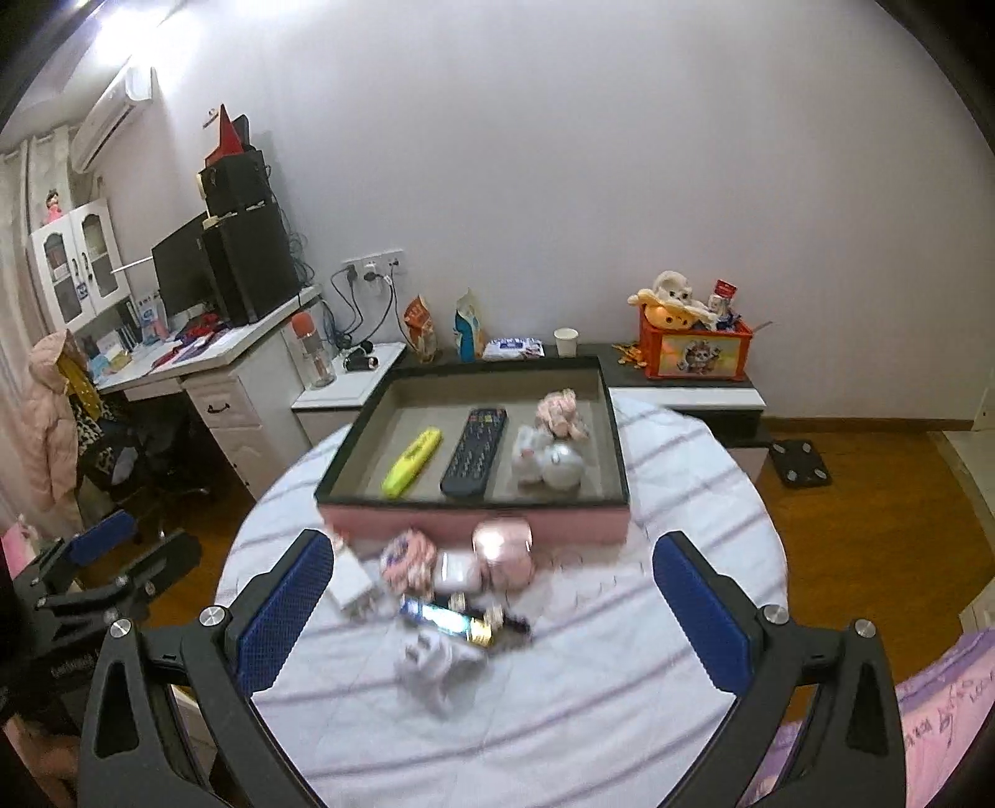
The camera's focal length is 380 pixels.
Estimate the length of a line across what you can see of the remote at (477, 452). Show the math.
True span ≈ 4.4 cm
Opposite edges: (456, 446), (494, 458)
Span in the image = √((494 - 456)² + (458 - 446)²) = 40 px
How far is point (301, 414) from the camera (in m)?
1.178
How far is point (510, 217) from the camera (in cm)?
106.5
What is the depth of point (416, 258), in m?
1.192
